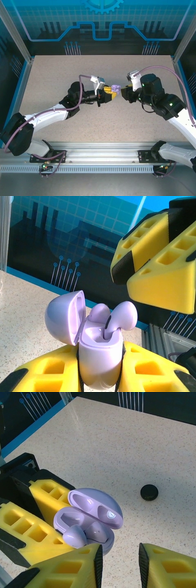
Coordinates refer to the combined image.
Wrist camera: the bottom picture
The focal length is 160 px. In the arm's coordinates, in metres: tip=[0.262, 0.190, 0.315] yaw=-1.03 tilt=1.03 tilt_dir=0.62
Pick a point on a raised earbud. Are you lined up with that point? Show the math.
Raised earbud: at (74, 535)
Where the gripper would land if lowered straight down: (138, 581)
Gap right in the image ≈ -0.030 m
Gap up in the image ≈ 0.011 m
Image right, in the arm's axes = (cos(yaw), sin(yaw)) = (cos(-1.03), sin(-1.03)) = (0.515, -0.857)
Image up, in the arm's axes = (-sin(yaw), cos(yaw)) = (0.857, 0.515)
Move = gap right * image right + gap up * image up = -0.030 * (0.515, -0.857) + 0.011 * (0.857, 0.515) = (-0.006, 0.031) m
New position = tip + move = (0.262, 0.190) + (-0.006, 0.031) = (0.256, 0.221) m
Distance to move = sqrt((-0.006)^2 + 0.031^2) = 0.032 m
Lined up (within 0.02 m)? 0.032 >= 0.02, so no
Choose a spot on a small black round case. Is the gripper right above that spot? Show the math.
Small black round case: at (149, 492)
Where the gripper would land if lowered straight down: (138, 581)
Gap right in the image ≈ 0.047 m
Gap up in the image ≈ 0.213 m
Image right, in the arm's axes = (cos(yaw), sin(yaw)) = (cos(-1.03), sin(-1.03)) = (0.515, -0.857)
Image up, in the arm's axes = (-sin(yaw), cos(yaw)) = (0.857, 0.515)
Move = gap right * image right + gap up * image up = 0.047 * (0.515, -0.857) + 0.213 * (0.857, 0.515) = (0.207, 0.069) m
New position = tip + move = (0.262, 0.190) + (0.207, 0.069) = (0.469, 0.259) m
Distance to move = sqrt(0.207^2 + 0.069^2) = 0.218 m
Lined up (within 0.02 m)? 0.218 >= 0.02, so no
